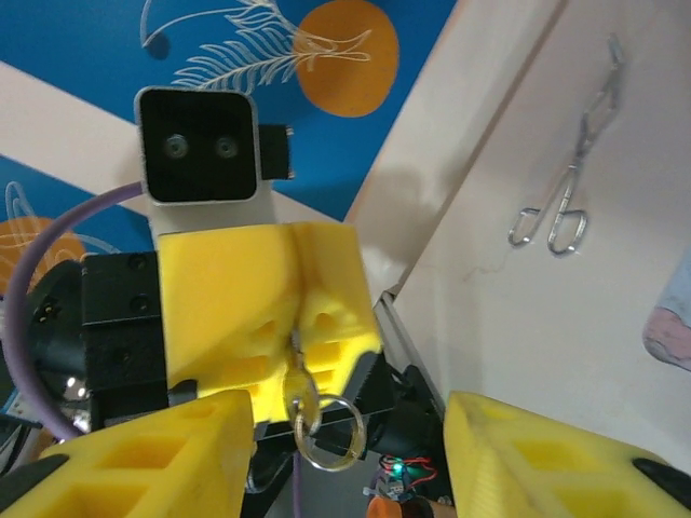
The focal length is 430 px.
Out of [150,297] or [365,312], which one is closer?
[365,312]

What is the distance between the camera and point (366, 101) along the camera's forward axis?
0.65 m

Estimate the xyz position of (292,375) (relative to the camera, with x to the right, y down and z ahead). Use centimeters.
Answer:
(-1.2, 2.7, 10.0)

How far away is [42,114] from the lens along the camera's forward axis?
61.3 cm

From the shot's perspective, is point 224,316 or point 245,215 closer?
point 224,316

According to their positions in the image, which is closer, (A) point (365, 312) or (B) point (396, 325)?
(A) point (365, 312)

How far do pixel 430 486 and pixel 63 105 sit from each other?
0.69 m

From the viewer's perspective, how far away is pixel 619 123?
15.84 inches

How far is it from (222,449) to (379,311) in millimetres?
682

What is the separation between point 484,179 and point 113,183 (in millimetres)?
561

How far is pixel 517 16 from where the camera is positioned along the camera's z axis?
0.64 metres

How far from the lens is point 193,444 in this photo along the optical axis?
0.07 meters

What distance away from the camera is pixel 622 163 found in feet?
1.24

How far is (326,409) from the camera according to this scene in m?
0.12

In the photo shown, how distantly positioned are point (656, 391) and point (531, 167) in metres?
0.30

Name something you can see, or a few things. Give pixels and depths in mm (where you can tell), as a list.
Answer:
- silver ring [329, 433]
- key [294, 398]: 106 mm

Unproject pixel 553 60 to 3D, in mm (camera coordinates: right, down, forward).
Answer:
(280, -265, 561)

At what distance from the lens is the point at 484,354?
0.45 meters
